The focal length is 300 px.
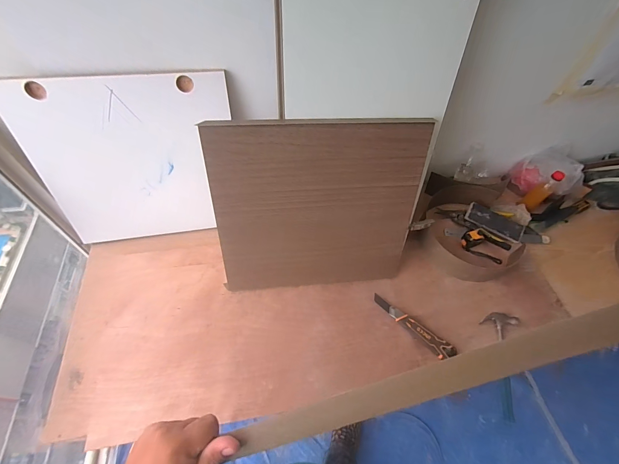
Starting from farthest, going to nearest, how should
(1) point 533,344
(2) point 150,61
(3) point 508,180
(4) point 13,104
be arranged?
(3) point 508,180
(2) point 150,61
(4) point 13,104
(1) point 533,344

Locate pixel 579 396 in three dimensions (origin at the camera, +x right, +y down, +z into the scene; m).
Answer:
(1.124, 0.685, 1.266)

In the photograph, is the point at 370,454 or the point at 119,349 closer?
the point at 119,349

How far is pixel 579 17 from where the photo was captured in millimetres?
682

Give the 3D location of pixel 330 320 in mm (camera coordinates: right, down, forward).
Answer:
(56, 229, 790)

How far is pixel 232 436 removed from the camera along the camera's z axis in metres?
0.315

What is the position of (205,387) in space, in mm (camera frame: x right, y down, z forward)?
(-234, 350, 684)

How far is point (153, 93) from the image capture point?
65.4 cm

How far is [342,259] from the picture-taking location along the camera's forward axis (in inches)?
31.78

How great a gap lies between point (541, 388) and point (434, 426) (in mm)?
530

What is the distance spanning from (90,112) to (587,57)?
3.883 feet

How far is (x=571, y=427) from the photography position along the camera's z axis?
47.87 inches

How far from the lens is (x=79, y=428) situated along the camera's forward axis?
2.062ft

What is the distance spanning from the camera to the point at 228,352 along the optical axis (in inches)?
28.54

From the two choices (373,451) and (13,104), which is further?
(373,451)

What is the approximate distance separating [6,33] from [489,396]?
5.930ft

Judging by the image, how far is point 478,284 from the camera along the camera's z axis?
2.855ft

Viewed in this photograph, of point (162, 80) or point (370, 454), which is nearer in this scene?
point (162, 80)

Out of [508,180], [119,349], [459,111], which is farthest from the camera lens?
[508,180]

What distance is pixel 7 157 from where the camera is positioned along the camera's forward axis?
76.8 centimetres

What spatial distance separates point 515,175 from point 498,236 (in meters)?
0.266

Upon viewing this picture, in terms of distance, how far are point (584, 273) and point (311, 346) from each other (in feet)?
2.772

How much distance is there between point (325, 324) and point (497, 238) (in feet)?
1.977
